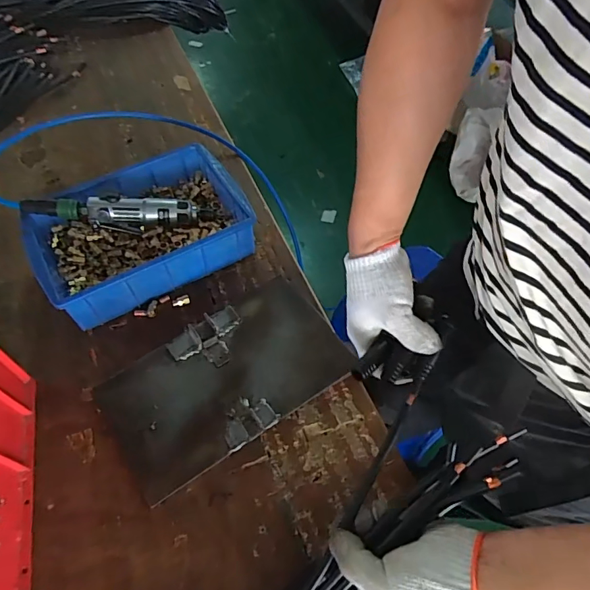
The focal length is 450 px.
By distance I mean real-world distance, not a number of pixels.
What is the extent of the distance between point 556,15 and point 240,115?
2048mm

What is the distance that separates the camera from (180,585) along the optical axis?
0.466 meters

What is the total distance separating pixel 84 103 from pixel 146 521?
2.625 feet

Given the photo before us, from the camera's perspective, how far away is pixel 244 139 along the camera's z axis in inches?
78.93

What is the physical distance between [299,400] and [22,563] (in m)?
0.335

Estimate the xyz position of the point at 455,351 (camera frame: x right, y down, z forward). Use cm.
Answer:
(19.2, 6.7, 54.0)

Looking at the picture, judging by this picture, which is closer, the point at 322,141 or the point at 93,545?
the point at 93,545

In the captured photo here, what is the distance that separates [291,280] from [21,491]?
1.375ft

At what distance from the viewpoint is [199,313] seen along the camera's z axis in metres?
0.644

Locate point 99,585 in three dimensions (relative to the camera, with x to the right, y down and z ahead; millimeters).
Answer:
(-201, 298, 464)

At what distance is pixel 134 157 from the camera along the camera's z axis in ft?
2.720

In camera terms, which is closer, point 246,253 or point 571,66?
point 571,66

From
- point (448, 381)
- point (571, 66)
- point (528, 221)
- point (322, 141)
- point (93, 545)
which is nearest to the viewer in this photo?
point (571, 66)

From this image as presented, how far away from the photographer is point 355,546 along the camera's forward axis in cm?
38.6

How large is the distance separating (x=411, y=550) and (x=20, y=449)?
1.460ft

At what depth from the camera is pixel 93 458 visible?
1.751 feet

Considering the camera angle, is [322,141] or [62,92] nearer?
[62,92]

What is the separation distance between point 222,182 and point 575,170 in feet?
1.760

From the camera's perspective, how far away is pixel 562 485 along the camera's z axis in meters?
0.452

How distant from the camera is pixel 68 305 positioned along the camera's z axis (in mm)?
558

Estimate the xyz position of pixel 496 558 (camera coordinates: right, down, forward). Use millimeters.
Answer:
(153, 200, 344)

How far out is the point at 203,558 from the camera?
0.479m

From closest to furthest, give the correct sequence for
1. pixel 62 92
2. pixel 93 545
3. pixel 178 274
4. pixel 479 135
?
pixel 93 545 < pixel 178 274 < pixel 62 92 < pixel 479 135
